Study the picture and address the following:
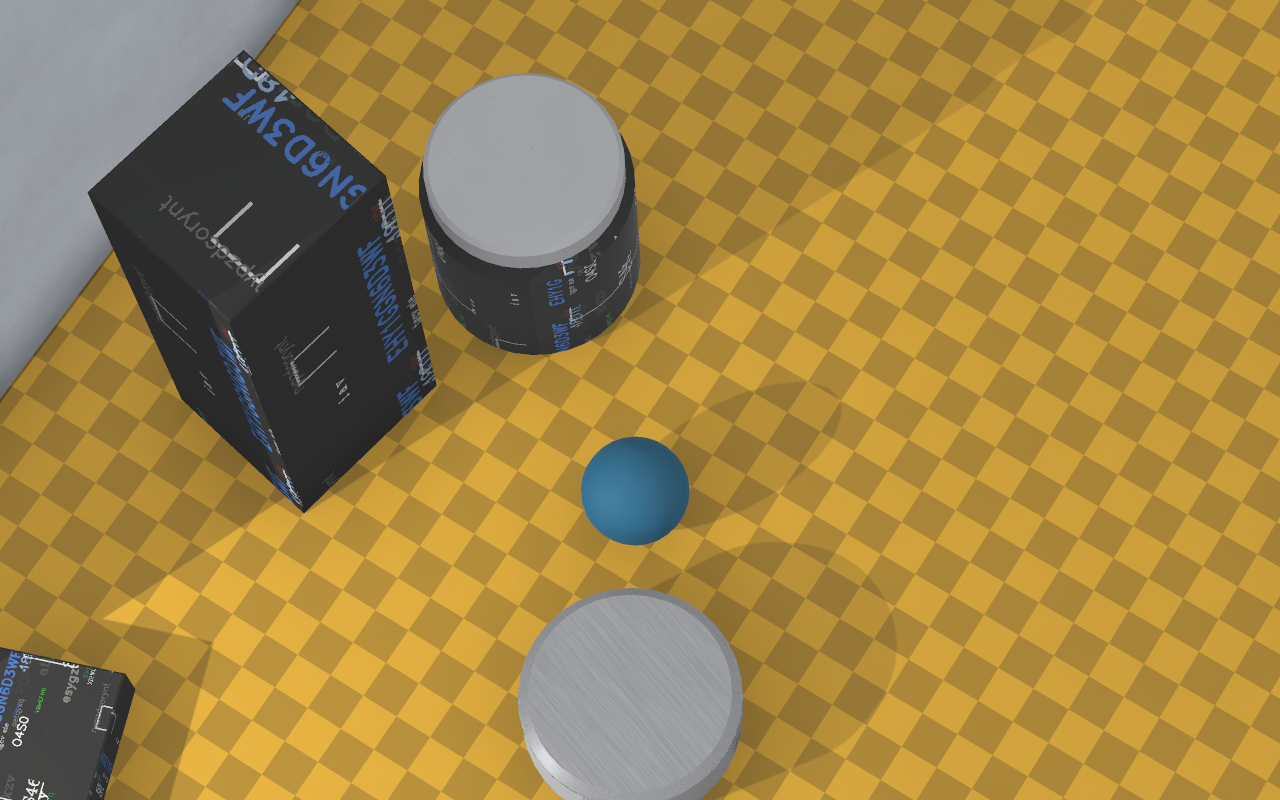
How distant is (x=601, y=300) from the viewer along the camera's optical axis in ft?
4.159

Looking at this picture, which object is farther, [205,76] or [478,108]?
[205,76]

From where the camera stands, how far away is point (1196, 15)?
1347mm

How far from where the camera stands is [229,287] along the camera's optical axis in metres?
1.095

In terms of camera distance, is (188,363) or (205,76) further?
(205,76)

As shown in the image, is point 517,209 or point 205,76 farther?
point 205,76

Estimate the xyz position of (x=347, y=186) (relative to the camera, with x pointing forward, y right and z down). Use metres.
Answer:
(1.107, -0.100, -0.073)

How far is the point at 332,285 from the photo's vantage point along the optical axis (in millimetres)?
1139

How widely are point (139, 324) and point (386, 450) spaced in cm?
11.6

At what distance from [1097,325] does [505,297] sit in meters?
0.243

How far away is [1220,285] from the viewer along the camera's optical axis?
130.3cm

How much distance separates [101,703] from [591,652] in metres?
0.188

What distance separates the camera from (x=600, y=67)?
4.416 ft

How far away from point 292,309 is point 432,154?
12.3 cm

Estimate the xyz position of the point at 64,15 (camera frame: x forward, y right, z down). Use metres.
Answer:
(1.183, -0.211, -0.141)

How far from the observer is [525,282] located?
1225 mm

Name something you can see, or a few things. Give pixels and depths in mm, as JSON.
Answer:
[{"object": "ball", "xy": [635, 490], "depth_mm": 1235}, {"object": "can", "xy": [631, 699], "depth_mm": 1213}]

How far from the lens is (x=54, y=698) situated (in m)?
1.231
